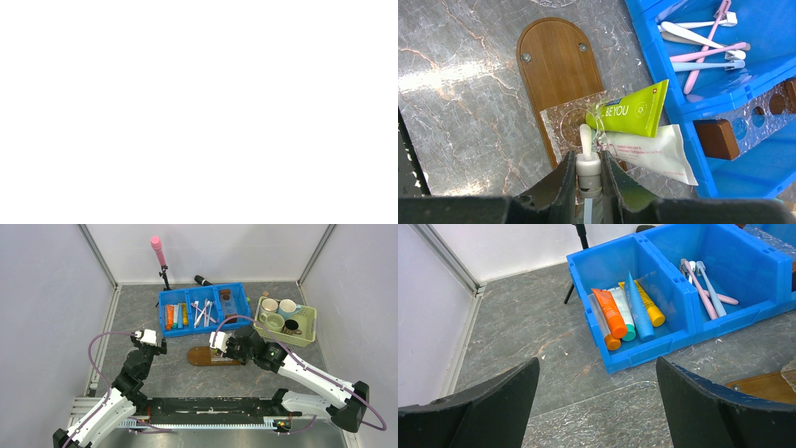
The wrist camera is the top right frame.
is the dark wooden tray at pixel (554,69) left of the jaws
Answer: yes
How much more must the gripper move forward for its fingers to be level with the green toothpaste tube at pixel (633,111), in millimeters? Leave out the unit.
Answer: 57
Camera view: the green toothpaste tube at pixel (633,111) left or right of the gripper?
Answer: right
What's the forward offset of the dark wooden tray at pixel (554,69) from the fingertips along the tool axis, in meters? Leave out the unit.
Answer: 0.168
